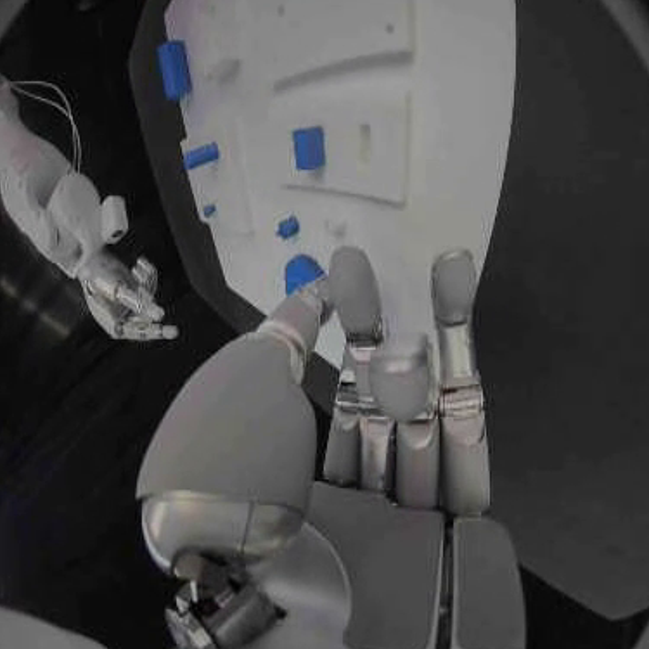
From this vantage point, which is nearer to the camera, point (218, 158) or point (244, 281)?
point (218, 158)

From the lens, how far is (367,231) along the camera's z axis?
0.183 meters

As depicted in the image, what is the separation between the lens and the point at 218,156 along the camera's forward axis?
242 millimetres

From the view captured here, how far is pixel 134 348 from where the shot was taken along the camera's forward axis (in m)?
1.029

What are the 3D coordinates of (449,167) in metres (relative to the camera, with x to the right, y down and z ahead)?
(0.074, -0.077, 0.121)

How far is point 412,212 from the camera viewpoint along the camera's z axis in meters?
0.151

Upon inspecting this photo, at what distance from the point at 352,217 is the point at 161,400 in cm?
93.8

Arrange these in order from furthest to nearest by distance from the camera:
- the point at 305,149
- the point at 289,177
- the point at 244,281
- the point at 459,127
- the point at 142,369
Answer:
the point at 142,369 > the point at 244,281 > the point at 289,177 > the point at 305,149 > the point at 459,127

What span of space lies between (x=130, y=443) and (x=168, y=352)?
398 millimetres

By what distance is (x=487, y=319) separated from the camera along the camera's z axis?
0.152 meters

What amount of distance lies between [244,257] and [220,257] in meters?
0.072

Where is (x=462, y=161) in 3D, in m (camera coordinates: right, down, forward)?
(0.080, -0.077, 0.114)

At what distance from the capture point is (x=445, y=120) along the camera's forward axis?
10.8 cm

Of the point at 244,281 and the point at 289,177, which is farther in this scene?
the point at 244,281

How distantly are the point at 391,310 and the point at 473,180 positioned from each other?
110 millimetres

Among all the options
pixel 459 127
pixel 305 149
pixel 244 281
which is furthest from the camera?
pixel 244 281

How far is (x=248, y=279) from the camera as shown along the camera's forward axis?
346 mm

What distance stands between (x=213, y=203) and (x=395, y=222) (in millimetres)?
260

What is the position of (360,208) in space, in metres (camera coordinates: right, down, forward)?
(0.028, -0.073, 0.178)

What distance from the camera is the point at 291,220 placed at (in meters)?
0.216

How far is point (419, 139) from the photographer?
0.405 ft

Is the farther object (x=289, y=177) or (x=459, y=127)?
(x=289, y=177)

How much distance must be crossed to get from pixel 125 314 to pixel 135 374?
88.6cm
